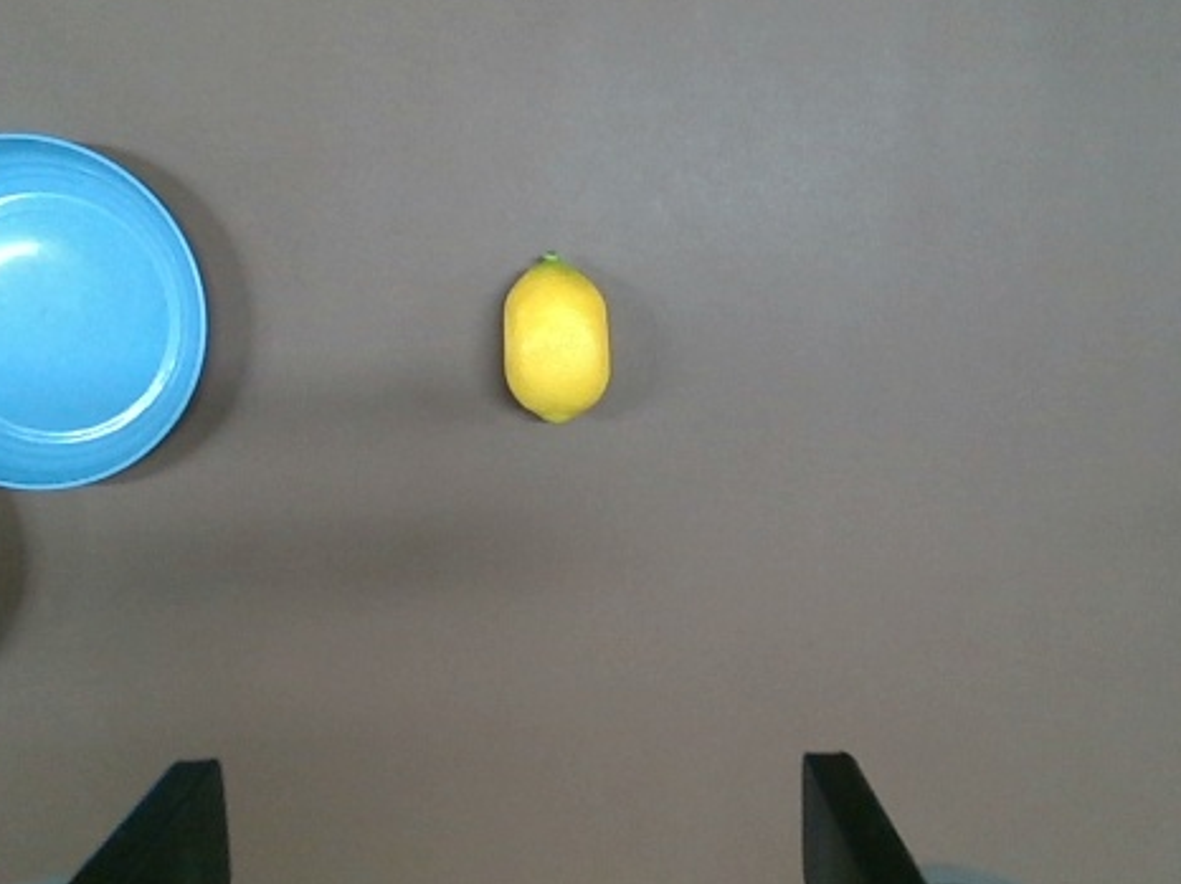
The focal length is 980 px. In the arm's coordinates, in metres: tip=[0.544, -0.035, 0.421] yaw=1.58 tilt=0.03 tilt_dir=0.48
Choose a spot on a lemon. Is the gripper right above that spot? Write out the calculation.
Lemon: at (556, 317)
Where the gripper would land: (546, 422)
Offset right in the picture ≈ 0.007 m
Offset up in the picture ≈ 0.058 m
Picture right, in the arm's axes = (cos(yaw), sin(yaw)) = (cos(1.58), sin(1.58)) = (-0.009, 1.000)
Picture up, in the arm's axes = (-sin(yaw), cos(yaw)) = (-1.000, -0.009)
Move = offset right × picture right + offset up × picture up = 0.007 × (-0.009, 1.000) + 0.058 × (-1.000, -0.009) = (-0.058, 0.006) m
New position = tip + move = (0.544, -0.035) + (-0.058, 0.006) = (0.486, -0.029) m
Distance to move = √((-0.058)² + 0.006²) = 0.058 m
Lined up (within 0.02 m)? 0.058 ≥ 0.02, so no
